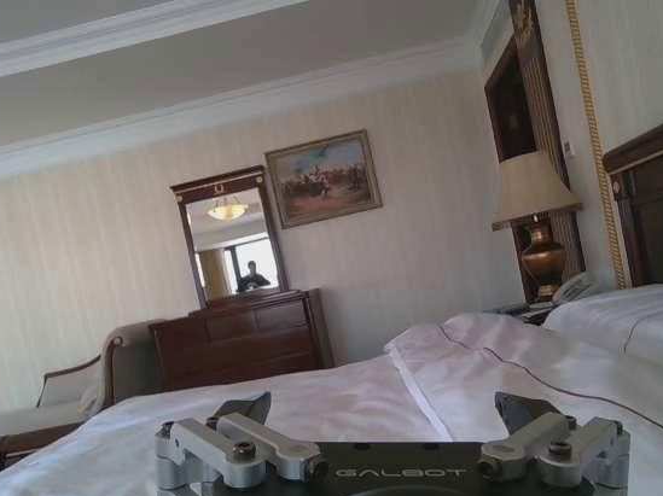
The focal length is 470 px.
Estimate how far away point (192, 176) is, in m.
3.680
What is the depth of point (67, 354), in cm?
380.8
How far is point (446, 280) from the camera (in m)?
3.621
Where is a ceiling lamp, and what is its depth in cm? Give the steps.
Location: (226, 210)
Opposite edges: (213, 208), (246, 208)
Span in pixels = 246 − 213 = 33 px
Physical span ≈ 26.3 cm
Depth = focal length × physical span ÷ span in pixels = 470 × 26.3 ÷ 33 = 374.6 cm
